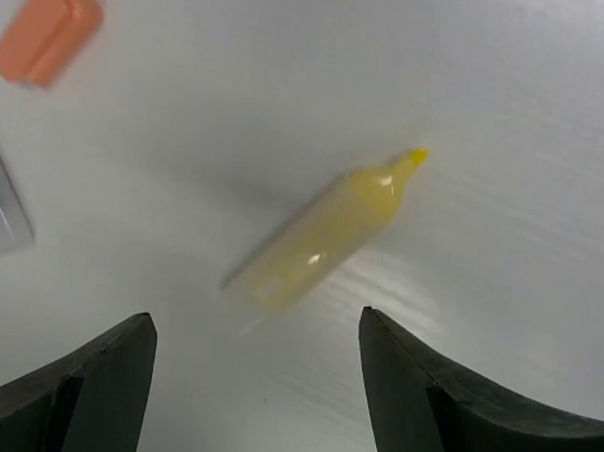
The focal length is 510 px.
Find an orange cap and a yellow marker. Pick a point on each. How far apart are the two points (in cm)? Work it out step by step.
Orange cap: at (61, 14), depth: about 18.7 cm
Yellow marker: at (362, 202), depth: about 18.5 cm
Gap across the image: about 13.2 cm
Depth gap = 18.7 - 18.5 = 0.2 cm
Total distance = sqrt(gap across the image^2 + depth gap^2) = sqrt(13.2^2 + 0.2^2) = 13.2 cm
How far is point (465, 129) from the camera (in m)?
0.18
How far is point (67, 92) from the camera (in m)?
0.21
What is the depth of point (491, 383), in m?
0.09
